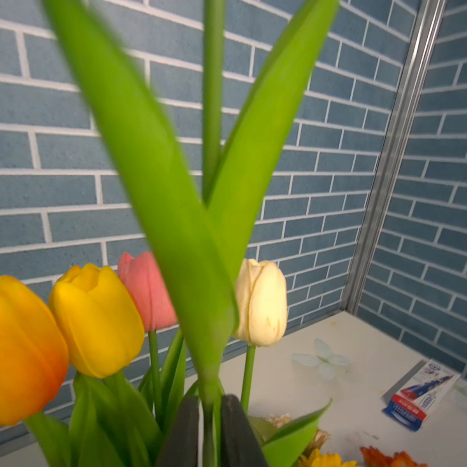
[request] After a horizontal flip of the picture, which one should I tell a viewer is the leftmost, the orange tulip at 0,346 or the pink tulip at 140,274?
[reply] The pink tulip.
[request] From the camera's view, which way should the pink tulip at 140,274 not be slid if it is meant to get closer to the orange tulip at 0,346 sideways: left or right?
[reply] Right.
[request] Sorting items by how far they are from the camera, closest first, does the orange tulip at 0,346 come after the pink tulip at 140,274?
[reply] No.
